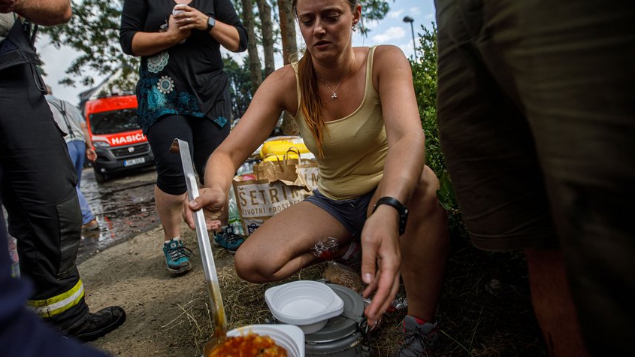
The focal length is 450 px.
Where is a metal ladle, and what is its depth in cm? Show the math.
Position in the image: (202, 240)
Edge pixels: (179, 140), (223, 337)
Size in the image = √((223 − 179)² + (337 − 140)²) = 202 px
Physical size ≈ 38.5 cm
Depth = focal length × physical size ÷ size in the image = 450 × 38.5 ÷ 202 = 85.8 cm
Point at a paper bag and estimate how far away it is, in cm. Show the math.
Position in the image: (273, 189)
Edge pixels: (239, 211), (315, 161)
Size in the image = √((315 − 239)² + (211 − 161)²) = 91 px
Physical size ≈ 36.7 cm
Depth = focal length × physical size ÷ size in the image = 450 × 36.7 ÷ 91 = 181.5 cm
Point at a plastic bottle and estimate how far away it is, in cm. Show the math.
Position in the image: (234, 214)
Edge pixels: (229, 187), (237, 234)
Size in the image = √((237 − 229)² + (234 − 187)²) = 48 px
Physical size ≈ 22.4 cm
Depth = focal length × physical size ÷ size in the image = 450 × 22.4 ÷ 48 = 210.0 cm
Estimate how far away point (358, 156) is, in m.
1.416
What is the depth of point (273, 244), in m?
1.330
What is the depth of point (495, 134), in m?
0.806
